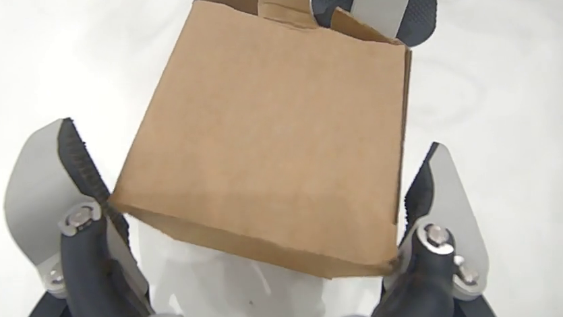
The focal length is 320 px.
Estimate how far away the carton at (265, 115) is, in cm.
10.5
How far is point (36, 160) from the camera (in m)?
0.084
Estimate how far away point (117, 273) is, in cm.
7.3
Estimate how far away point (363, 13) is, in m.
0.138
